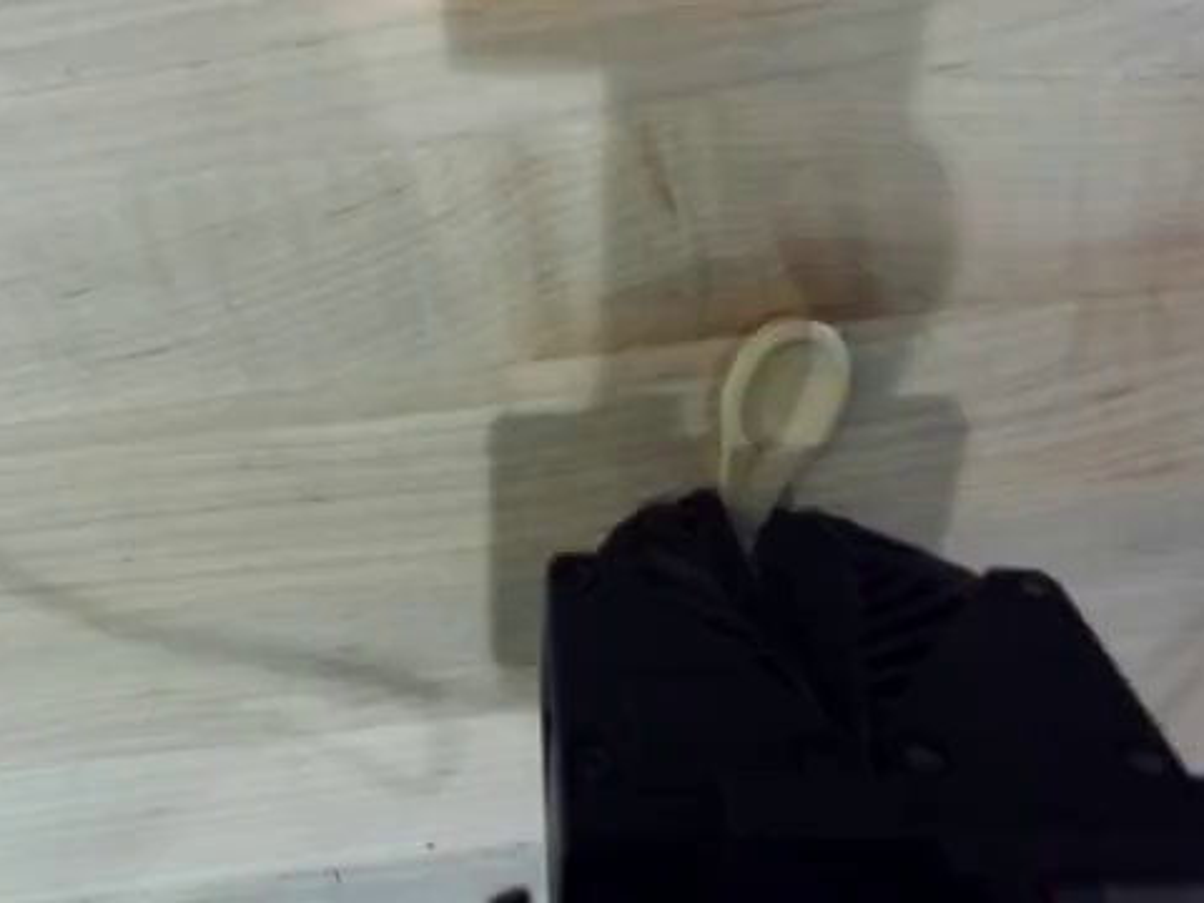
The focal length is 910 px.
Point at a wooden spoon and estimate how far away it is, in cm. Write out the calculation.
Position in the image: (776, 420)
Endpoints: (716, 396), (817, 451)
Size in the image = √((817 - 716)² + (451 - 396)²) = 115 px
Real size ≈ 2.4 cm
Depth = focal length · real size / size in the image = 910 · 2.4 / 115 = 19.0 cm
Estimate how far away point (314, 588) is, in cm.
21.4
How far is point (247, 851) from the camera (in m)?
0.25
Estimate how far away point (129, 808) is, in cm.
23.9
